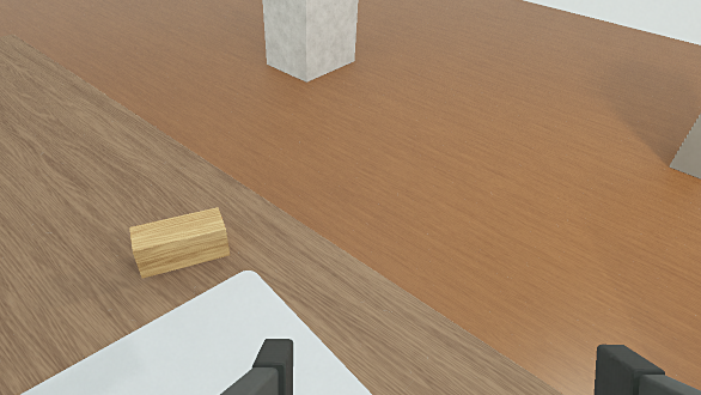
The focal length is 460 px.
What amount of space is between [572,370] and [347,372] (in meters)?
1.214

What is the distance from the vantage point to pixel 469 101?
2719mm

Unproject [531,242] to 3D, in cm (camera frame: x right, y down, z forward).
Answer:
(70.9, 17.6, 182.0)

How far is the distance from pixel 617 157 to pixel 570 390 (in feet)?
4.685

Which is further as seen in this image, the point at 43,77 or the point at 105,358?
the point at 43,77

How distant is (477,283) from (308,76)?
1.686 m

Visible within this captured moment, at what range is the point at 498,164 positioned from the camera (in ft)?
7.304

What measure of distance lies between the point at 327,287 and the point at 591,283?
1.467 m

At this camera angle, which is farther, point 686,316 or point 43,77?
point 686,316

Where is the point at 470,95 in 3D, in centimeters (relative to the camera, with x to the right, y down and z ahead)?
(71.6, -60.9, 278.0)

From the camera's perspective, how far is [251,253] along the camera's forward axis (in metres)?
0.561

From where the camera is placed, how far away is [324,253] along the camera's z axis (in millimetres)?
568

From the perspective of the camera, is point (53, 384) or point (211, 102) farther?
point (211, 102)

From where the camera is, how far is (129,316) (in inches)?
18.97

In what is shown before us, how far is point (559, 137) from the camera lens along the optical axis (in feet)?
8.055

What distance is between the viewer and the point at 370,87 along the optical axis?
2786 millimetres

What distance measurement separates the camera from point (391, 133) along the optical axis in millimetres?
2396
